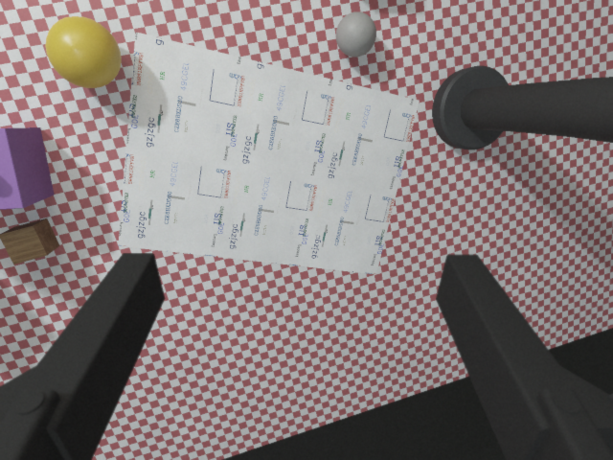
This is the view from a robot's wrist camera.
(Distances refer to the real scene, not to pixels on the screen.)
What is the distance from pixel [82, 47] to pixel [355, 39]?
About 235 millimeters
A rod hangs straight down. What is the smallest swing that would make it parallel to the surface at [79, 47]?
About 80 degrees
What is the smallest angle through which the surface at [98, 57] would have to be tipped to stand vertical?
About 52 degrees
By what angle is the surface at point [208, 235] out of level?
About 0 degrees
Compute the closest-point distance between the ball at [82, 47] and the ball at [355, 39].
About 200 millimeters
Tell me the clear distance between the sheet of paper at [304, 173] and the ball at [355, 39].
About 27 millimeters
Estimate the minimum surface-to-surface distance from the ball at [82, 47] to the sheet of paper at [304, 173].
About 15 millimeters
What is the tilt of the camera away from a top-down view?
About 20 degrees
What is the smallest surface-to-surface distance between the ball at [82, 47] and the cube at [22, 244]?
About 134 millimeters
